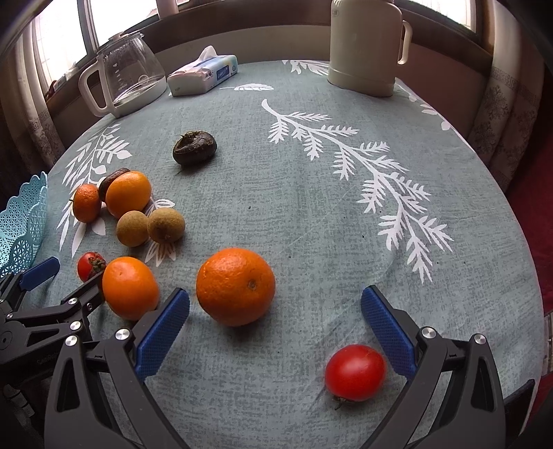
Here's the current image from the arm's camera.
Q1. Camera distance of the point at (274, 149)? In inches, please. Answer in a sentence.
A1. The point at (274, 149) has a depth from the camera of 7.4in.

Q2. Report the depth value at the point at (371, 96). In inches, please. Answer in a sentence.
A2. The image puts the point at (371, 96) at a depth of 10.4in.

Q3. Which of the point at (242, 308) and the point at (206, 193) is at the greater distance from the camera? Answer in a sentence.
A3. As for the point at (242, 308) and the point at (206, 193), the farther away is the point at (206, 193).

